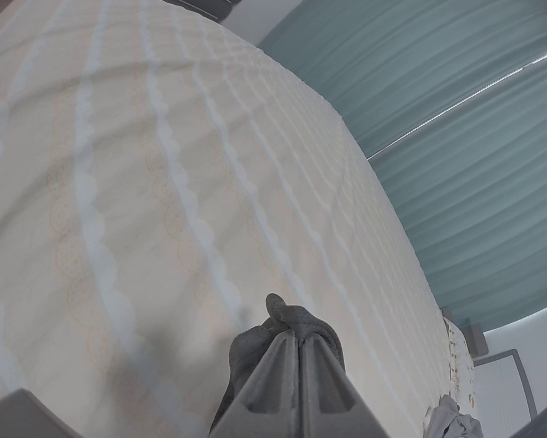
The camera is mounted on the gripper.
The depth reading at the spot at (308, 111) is 23.5in.
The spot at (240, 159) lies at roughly 9.3in from the camera.
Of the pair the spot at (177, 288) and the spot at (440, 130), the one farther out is the spot at (440, 130).
